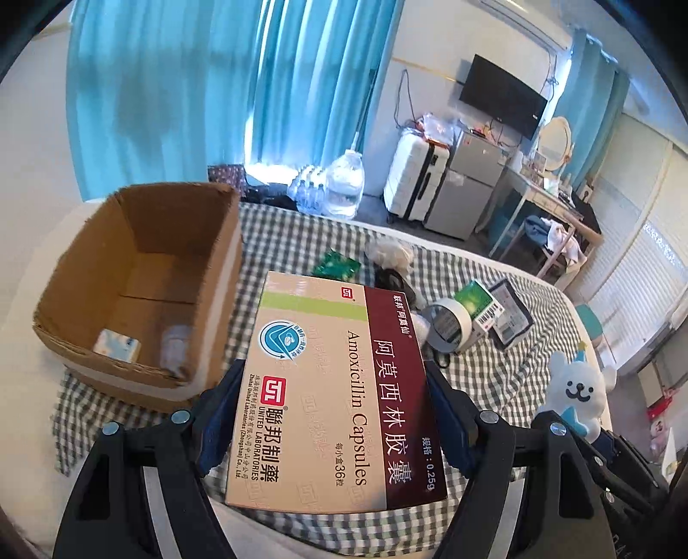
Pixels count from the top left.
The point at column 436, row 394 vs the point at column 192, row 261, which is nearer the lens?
Closer: the point at column 436, row 394

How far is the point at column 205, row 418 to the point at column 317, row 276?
roughly 37.0 cm

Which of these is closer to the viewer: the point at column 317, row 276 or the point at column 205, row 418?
It's the point at column 205, row 418.

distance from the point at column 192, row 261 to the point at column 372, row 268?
My estimate is 32.7 cm.

